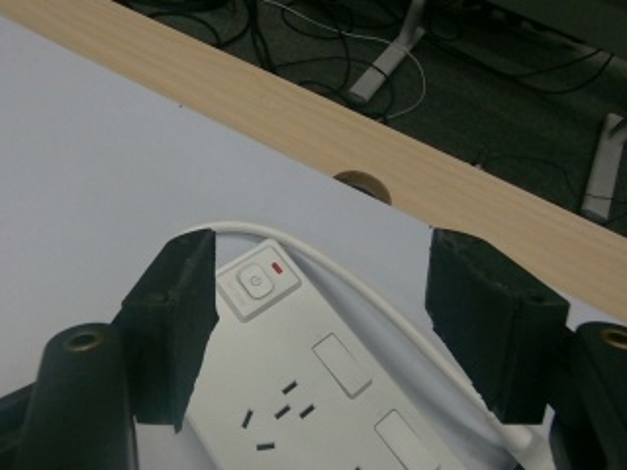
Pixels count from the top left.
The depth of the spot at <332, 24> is 1.617 meters.
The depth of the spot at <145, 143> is 0.285 meters.
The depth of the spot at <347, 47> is 1.560 meters.
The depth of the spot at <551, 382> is 0.072 meters.
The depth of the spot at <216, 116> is 0.339 meters.
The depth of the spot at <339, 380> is 0.196 meters.
